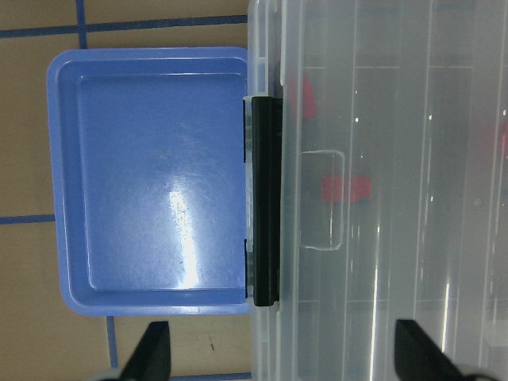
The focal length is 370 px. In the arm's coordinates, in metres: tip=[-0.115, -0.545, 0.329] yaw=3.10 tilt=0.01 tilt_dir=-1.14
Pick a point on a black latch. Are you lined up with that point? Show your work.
Black latch: pixel (267, 107)
Where the gripper would land: (271, 241)
Offset right in the image ≈ -0.003 m
Offset up in the image ≈ 0.113 m
Image right, in the arm's axes = (cos(yaw), sin(yaw)) = (cos(3.10), sin(3.10)) = (-0.999, 0.042)
Image up, in the arm's axes = (-sin(yaw), cos(yaw)) = (-0.042, -0.999)
Move = offset right · image right + offset up · image up = -0.003 · (-0.999, 0.042) + 0.113 · (-0.042, -0.999) = (-0.002, -0.113) m
Goal = tip + move = (-0.115, -0.545) + (-0.002, -0.113) = (-0.117, -0.658) m
Distance to move = √((-0.002)² + (-0.113)²) = 0.113 m
Lined up (within 0.02 m)? 0.113 ≥ 0.02, so no
